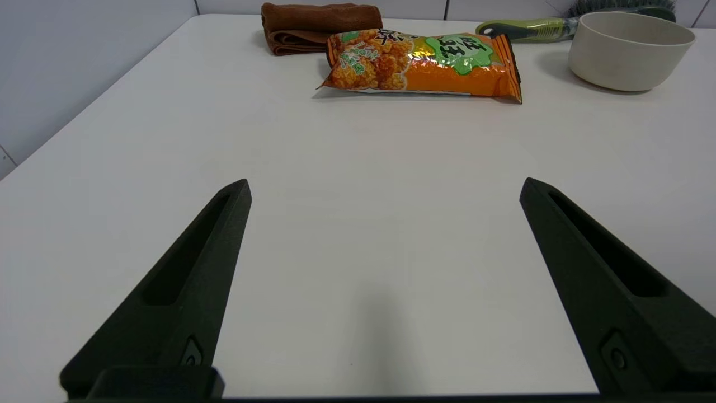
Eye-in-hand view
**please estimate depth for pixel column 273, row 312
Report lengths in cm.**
19.8 cm

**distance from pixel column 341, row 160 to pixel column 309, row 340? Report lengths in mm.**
157 mm

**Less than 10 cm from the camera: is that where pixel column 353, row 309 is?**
nope

